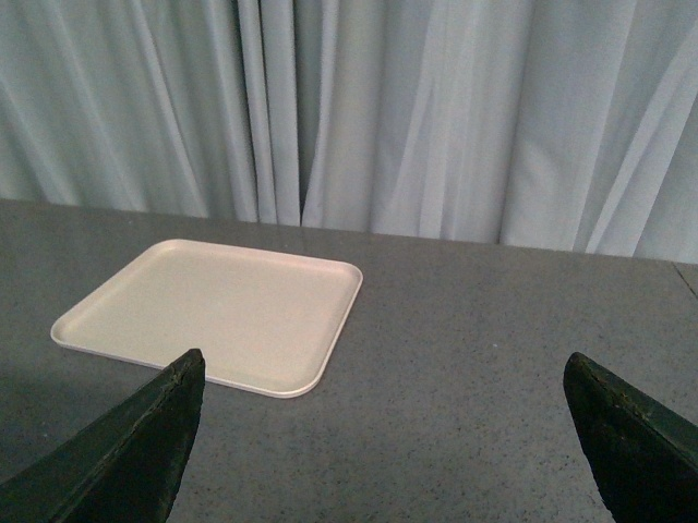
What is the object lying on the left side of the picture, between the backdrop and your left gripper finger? It is a shallow, pale cream-pink rectangular tray with rounded corners.
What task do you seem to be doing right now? No task is clearly under way, as your gripper is open and empty, though you may be about to handle the tray on the table.
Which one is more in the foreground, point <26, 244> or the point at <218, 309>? point at <218, 309>
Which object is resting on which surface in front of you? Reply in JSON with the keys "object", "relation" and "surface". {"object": "pale tray", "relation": "on", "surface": "dark grey table"}
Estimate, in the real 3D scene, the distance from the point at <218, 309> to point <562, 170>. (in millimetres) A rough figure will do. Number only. 443
